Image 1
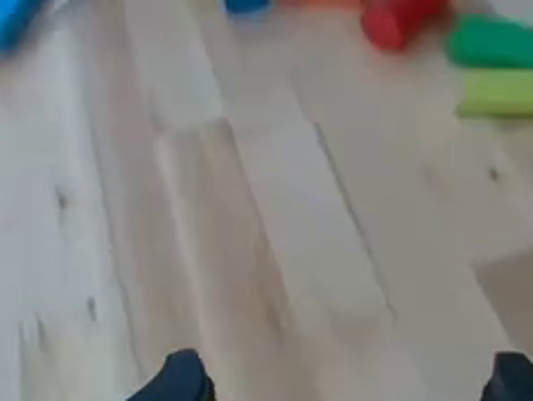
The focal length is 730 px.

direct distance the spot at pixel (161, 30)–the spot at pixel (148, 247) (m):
0.177
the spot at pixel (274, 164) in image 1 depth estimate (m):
0.405
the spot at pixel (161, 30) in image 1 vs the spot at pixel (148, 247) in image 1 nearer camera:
spot at pixel (148, 247) in image 1
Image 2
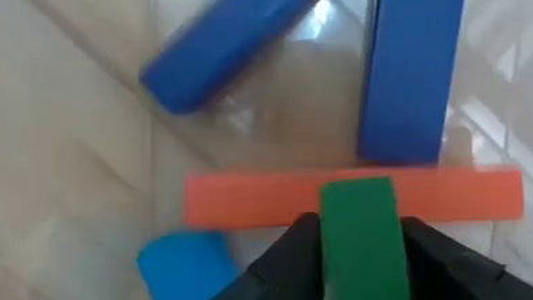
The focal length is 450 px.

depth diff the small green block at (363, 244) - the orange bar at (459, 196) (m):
-0.037
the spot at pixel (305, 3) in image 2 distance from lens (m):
0.121
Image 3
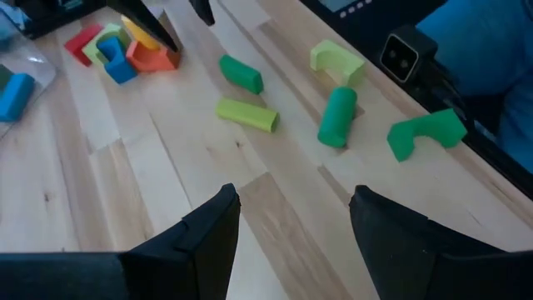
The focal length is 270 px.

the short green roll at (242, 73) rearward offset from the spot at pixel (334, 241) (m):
0.072
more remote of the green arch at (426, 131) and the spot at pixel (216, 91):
spot at pixel (216, 91)
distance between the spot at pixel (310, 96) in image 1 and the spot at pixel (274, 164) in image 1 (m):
0.055
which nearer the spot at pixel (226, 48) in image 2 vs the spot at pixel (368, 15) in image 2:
spot at pixel (226, 48) in image 2
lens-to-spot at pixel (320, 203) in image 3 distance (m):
0.267
